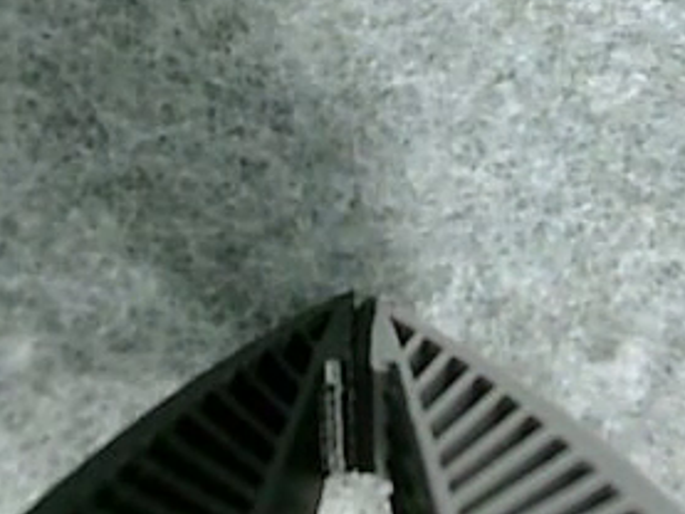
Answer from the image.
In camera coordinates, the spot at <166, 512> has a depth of 0.097 meters.
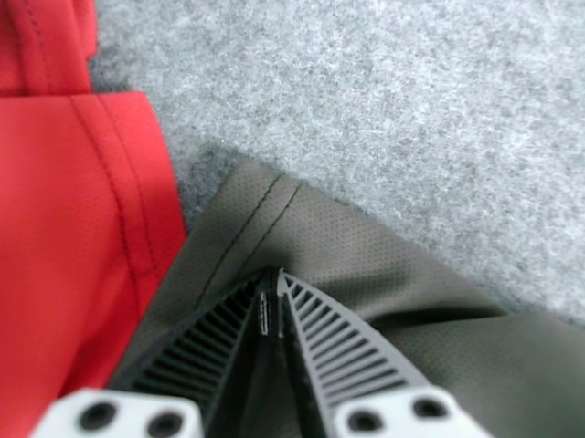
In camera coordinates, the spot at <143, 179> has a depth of 0.134 meters.
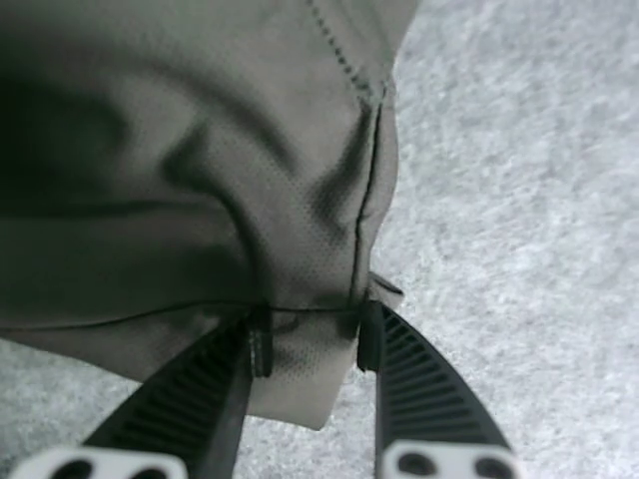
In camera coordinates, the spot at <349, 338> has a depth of 0.127 meters.
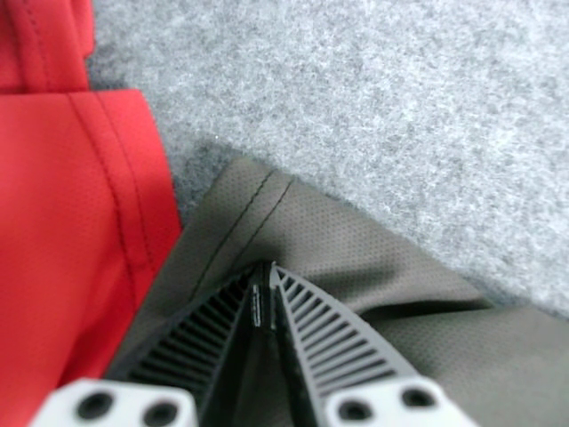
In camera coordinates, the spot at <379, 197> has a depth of 0.152 meters.
